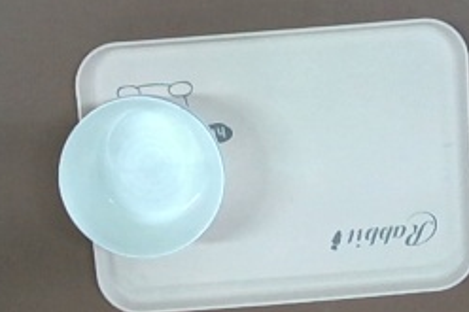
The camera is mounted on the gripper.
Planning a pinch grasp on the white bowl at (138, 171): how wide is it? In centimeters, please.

Close to 11.8 cm.

